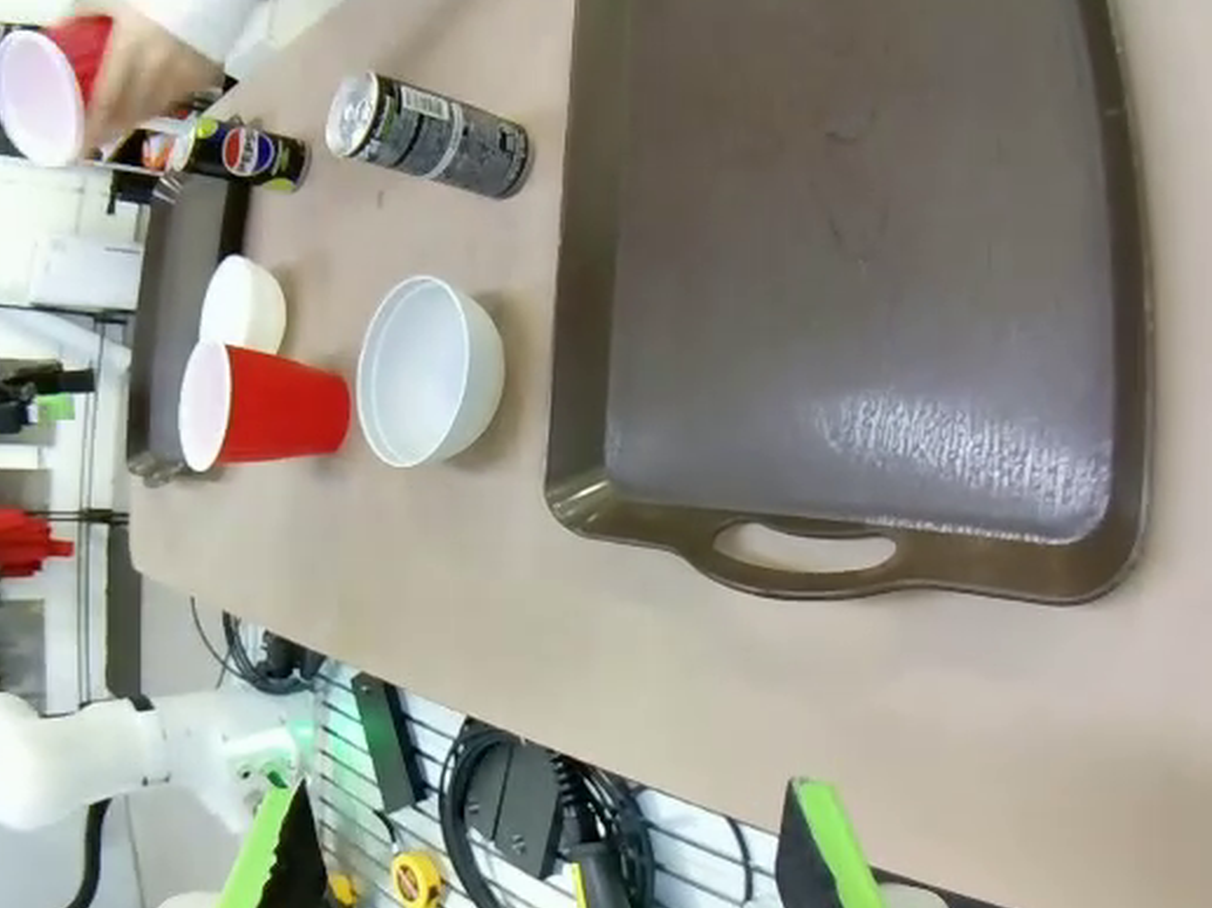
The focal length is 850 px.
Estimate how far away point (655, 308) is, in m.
0.41
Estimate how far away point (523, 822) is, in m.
0.69
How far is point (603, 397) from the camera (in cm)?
43.5
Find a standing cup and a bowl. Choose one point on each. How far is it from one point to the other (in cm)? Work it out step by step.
Standing cup: pixel (261, 404), depth: about 56.7 cm
Bowl: pixel (425, 371), depth: about 54.4 cm
Gap across the image: about 12.0 cm
Depth gap = 56.7 - 54.4 = 2.3 cm
Total distance = sqrt(gap across the image^2 + depth gap^2) = sqrt(12.0^2 + 2.3^2) = 12.2 cm
